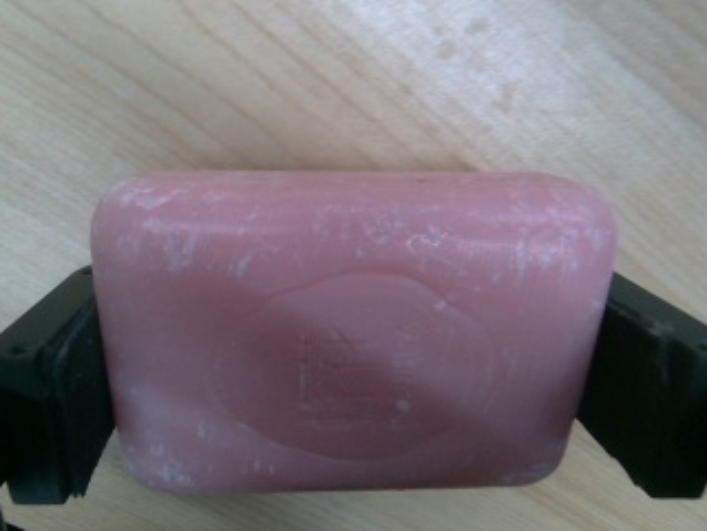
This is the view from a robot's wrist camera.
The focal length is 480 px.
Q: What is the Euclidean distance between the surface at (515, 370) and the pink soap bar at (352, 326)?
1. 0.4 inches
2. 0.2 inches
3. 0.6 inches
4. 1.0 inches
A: 4
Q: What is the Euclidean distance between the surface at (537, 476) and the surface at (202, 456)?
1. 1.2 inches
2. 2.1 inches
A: 2
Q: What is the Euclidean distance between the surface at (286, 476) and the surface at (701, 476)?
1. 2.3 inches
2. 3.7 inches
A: 1
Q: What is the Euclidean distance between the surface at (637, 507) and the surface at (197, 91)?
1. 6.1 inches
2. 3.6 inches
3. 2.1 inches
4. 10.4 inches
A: 1
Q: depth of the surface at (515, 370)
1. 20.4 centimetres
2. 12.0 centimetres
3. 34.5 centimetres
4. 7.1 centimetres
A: 4
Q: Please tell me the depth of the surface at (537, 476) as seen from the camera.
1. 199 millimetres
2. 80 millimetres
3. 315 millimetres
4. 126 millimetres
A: 2
